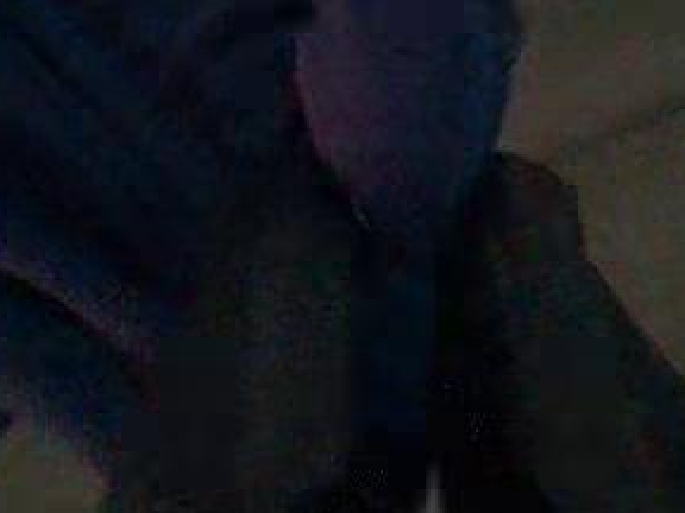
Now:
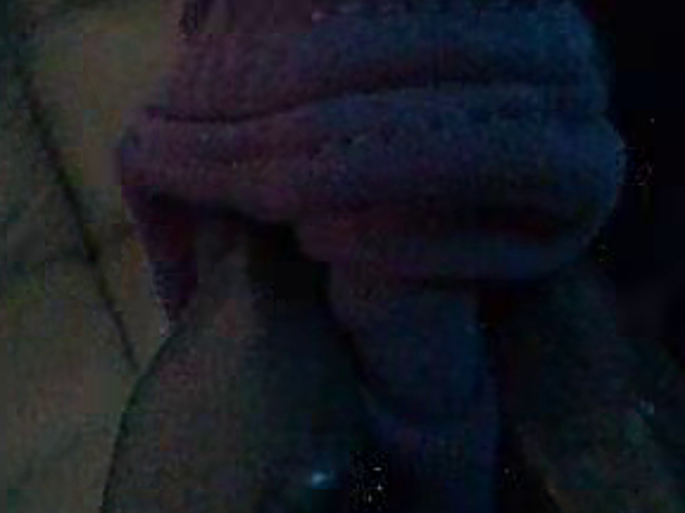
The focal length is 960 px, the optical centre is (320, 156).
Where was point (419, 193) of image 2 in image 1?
moved
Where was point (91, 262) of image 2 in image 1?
hidden
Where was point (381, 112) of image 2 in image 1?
moved
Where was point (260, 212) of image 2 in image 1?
moved
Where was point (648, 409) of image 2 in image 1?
on the gripper
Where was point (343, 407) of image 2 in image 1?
on the gripper
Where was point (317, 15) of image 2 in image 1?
moved
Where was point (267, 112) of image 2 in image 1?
moved
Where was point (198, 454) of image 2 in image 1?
on the gripper
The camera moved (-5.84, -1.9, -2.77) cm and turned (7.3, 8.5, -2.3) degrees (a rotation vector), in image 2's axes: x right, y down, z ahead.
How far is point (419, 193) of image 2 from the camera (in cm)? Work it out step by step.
Same point in image 1: it moved, so can't triangulate
Depth by eye ≈ 6.3 cm
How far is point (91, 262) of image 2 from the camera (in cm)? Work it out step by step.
Same point in image 1: hidden, so can't triangulate
Depth by eye ≈ 86.8 cm
